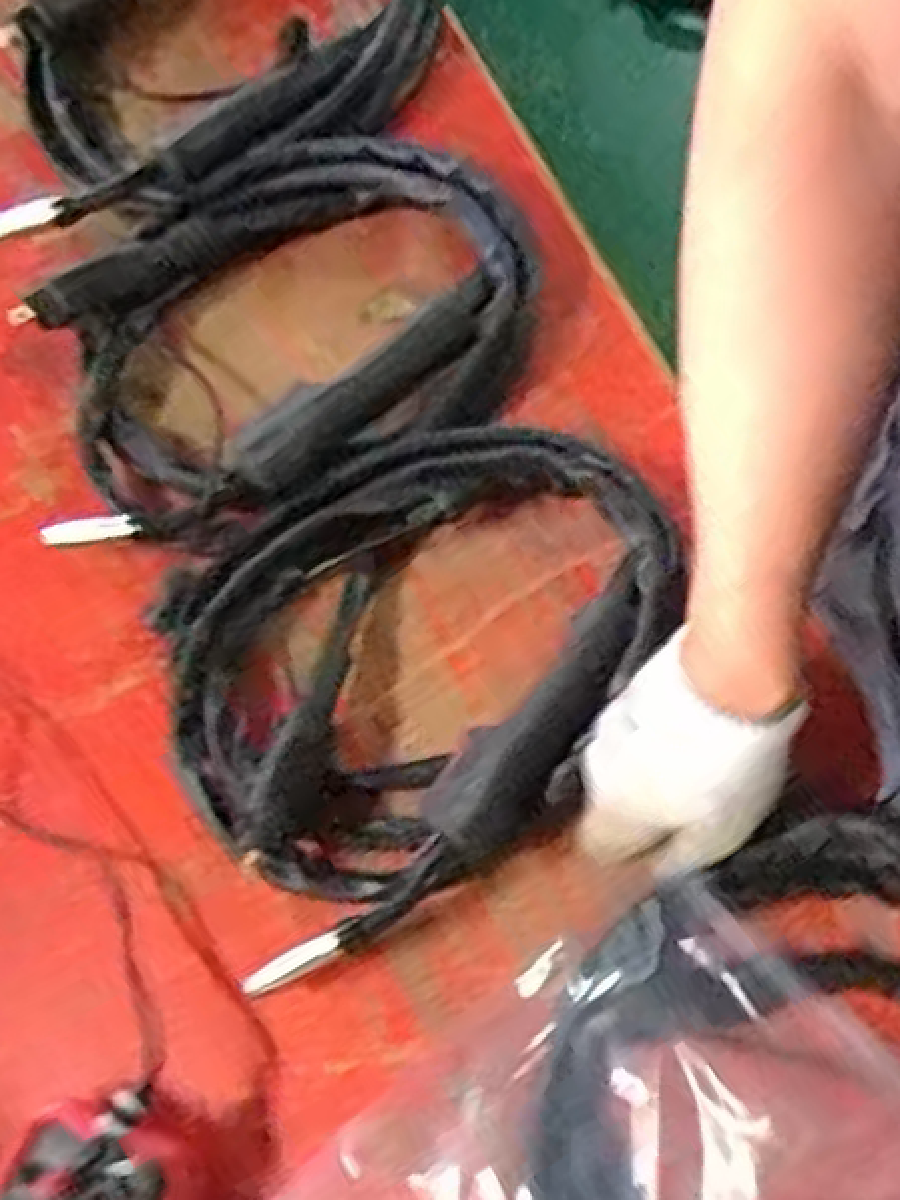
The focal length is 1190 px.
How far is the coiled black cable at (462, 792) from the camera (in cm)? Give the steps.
Edge pixels: (195, 807), (665, 508)
Real size ≈ 30.4 cm
Size in pixels = √((665 - 195)² + (807 - 508)²) = 557 px
Depth = focal length × real size / size in pixels = 1190 × 30.4 / 557 = 64.9 cm
